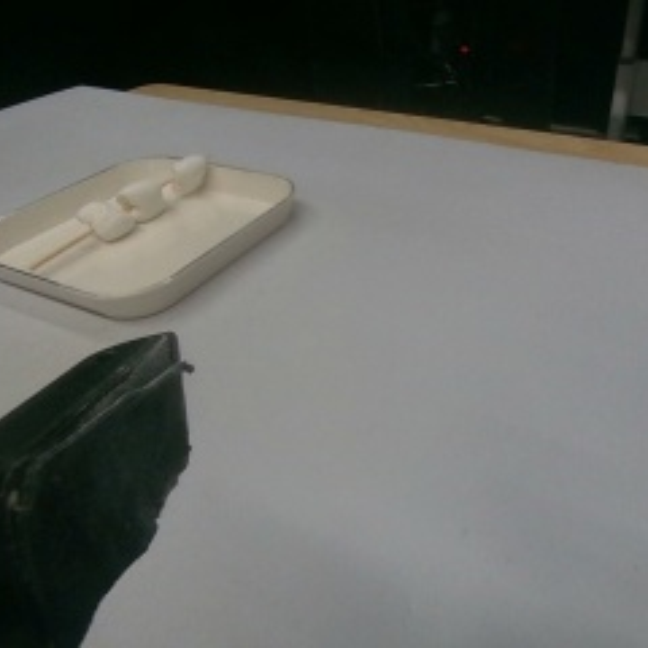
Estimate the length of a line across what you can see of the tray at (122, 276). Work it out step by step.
Physical size ≈ 15.7 cm
Opposite edges: (26, 287), (275, 176)
Size in the image = √((275 − 26)² + (287 − 176)²) = 273 px
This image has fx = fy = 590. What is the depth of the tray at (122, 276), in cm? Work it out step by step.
Distance from the camera = focal length × physical size ÷ size in the image = 590 × 15.7 ÷ 273 = 33.9 cm
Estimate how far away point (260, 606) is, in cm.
17.2
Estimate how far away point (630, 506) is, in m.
0.193
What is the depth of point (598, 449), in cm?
21.3
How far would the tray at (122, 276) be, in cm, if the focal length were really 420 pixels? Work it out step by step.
Distance from the camera = focal length × physical size ÷ size in the image = 420 × 15.7 ÷ 273 = 24.2 cm
